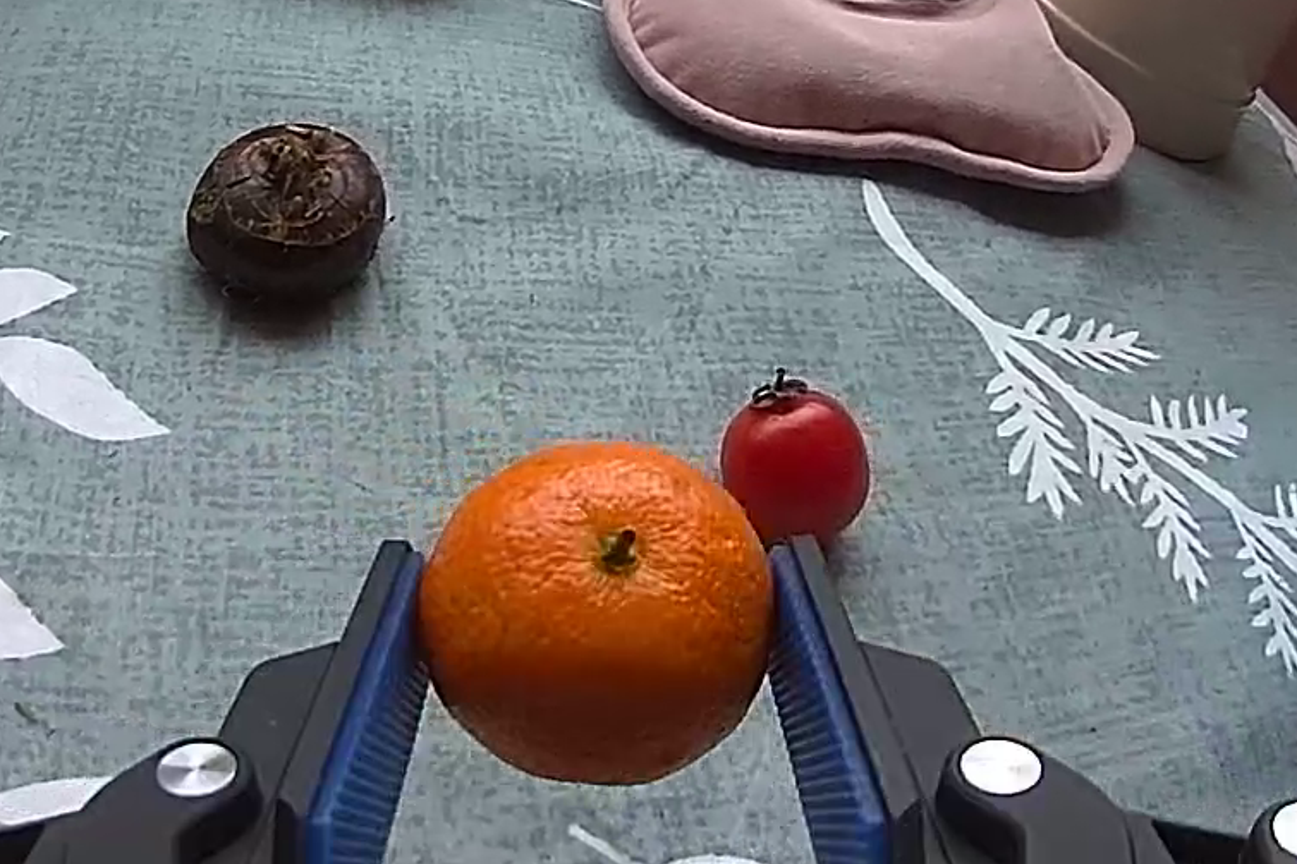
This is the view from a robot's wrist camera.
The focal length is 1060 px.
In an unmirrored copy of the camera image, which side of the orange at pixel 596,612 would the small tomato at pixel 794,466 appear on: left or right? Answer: right
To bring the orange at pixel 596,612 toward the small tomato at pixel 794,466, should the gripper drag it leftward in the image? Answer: no
